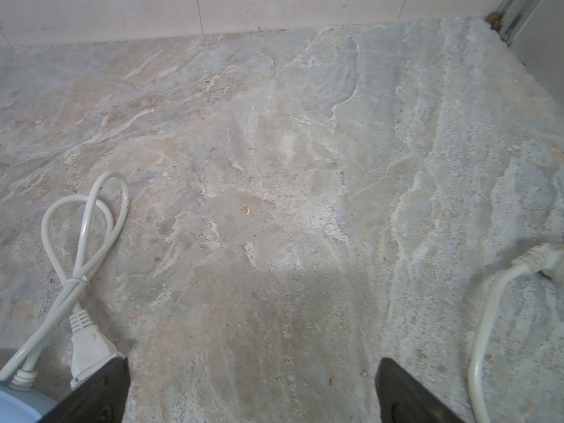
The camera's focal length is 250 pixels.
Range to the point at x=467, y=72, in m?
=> 0.357 meters.
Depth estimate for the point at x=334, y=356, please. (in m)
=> 0.178 meters.
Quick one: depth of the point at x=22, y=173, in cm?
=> 23.9 centimeters.
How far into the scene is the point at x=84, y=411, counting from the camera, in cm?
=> 5.8 centimeters.
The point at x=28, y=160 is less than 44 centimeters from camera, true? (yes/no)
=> Yes.
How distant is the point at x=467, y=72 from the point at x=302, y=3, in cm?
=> 24.3 centimeters.
